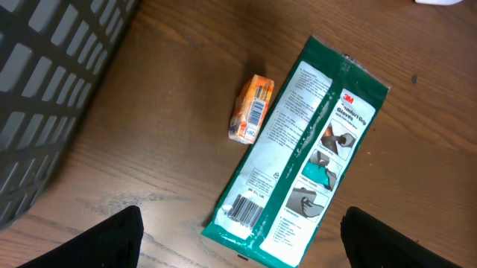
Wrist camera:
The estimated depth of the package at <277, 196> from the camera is 30.8cm.
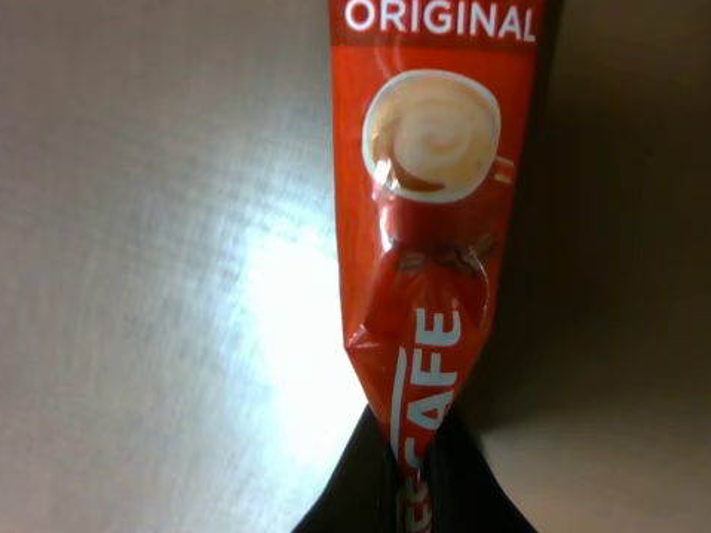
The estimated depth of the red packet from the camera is 5.7cm.
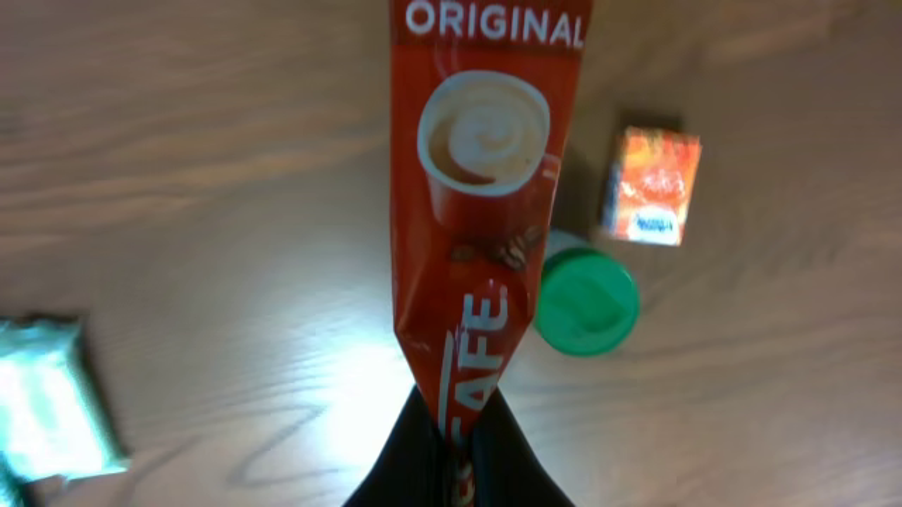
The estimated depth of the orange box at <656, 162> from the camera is 31.4cm.
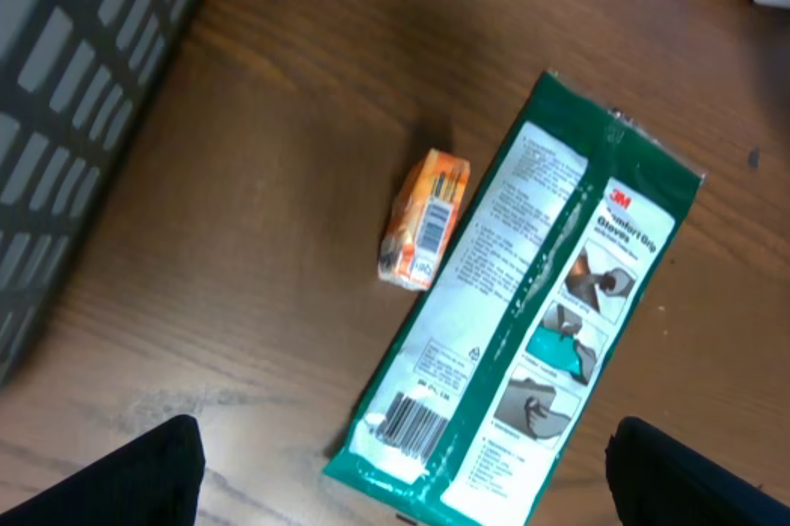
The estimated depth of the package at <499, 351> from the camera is 31.4cm.
